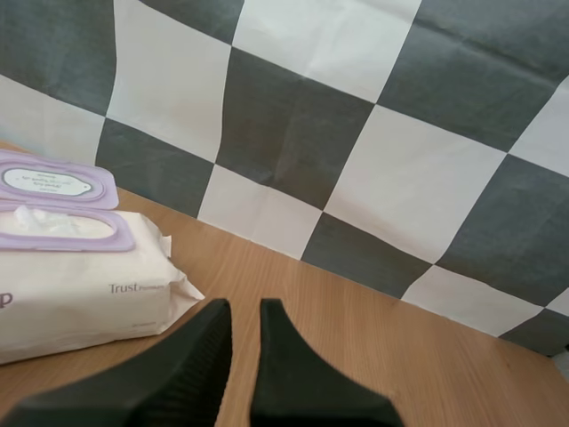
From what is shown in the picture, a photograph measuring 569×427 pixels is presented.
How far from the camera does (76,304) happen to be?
0.239m

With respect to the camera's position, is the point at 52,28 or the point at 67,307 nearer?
the point at 67,307

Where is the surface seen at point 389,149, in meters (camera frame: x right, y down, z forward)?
(0.115, -0.076, 0.384)

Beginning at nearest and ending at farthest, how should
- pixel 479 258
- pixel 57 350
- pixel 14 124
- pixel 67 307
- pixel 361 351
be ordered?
1. pixel 67 307
2. pixel 57 350
3. pixel 361 351
4. pixel 479 258
5. pixel 14 124

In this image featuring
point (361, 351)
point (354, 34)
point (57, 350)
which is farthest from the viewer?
point (361, 351)

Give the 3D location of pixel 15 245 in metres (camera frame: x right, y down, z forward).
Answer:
(-0.182, 0.019, 0.229)

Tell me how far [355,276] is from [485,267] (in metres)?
0.169

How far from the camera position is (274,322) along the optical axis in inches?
3.74

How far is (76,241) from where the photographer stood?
0.257 meters

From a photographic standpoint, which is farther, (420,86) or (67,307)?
(420,86)

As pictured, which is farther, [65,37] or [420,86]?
[65,37]

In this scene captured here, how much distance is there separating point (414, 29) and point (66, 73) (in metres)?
0.413

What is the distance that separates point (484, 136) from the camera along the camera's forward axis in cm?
36.7

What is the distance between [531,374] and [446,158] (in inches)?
13.13

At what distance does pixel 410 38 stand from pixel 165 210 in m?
0.363

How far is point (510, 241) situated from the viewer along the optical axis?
41.8 centimetres

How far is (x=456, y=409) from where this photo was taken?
0.370 metres

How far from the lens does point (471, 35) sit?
32.1cm

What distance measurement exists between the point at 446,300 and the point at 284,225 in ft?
0.838

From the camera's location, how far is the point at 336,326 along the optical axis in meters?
0.413

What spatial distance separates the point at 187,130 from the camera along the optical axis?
0.441 m

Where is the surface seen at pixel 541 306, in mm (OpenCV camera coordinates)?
(342, 120, 457)

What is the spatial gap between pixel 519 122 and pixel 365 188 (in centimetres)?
17.2
